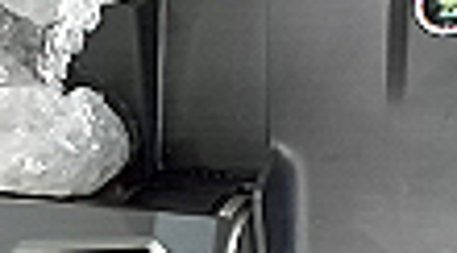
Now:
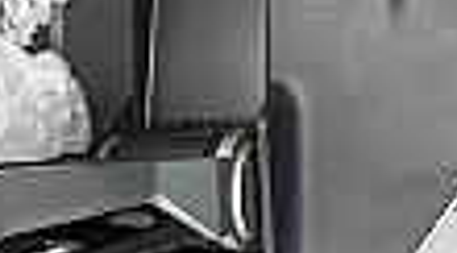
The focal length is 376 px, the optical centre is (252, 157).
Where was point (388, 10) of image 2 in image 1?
[387, 86]
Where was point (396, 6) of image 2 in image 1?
[396, 84]
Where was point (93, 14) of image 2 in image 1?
[103, 58]
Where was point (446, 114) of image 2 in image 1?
[442, 198]
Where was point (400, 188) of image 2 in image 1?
out of view
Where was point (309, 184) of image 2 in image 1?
[305, 249]
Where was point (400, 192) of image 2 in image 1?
out of view
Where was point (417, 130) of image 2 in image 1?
[411, 211]
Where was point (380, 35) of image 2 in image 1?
[378, 110]
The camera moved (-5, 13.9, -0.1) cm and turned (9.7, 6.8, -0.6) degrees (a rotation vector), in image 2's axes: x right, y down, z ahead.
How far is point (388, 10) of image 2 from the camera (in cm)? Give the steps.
In image 1: (387, 86)
Lens distortion: small
With the camera's turn undone = (387, 86) rotated by (-9.7, -6.8, 0.6) degrees = (337, 153)
Parallax in y = 153 - 10 = 143 px
Pixels from centre = 153 - 157 = -4 px
Depth = (focal length * move down - pixels from centre * move ahead) / parallax = (376 * 13.9 - (-4) * (-0.1)) / 143 = (5226.4 - 0.4) / 143 = 5226 / 143 = 36.5 cm
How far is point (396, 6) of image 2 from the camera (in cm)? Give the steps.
In image 1: (396, 84)
Lens distortion: small
With the camera's turn undone = (396, 84) rotated by (-9.7, -6.8, 0.6) degrees = (345, 151)
Parallax in y = 151 - 6 = 145 px
Pixels from centre = 151 - 157 = -6 px
Depth = (focal length * move down - pixels from centre * move ahead) / parallax = (376 * 13.9 - (-6) * (-0.1)) / 145 = (5226.4 - 0.6) / 145 = 5225.8 / 145 = 36.0 cm
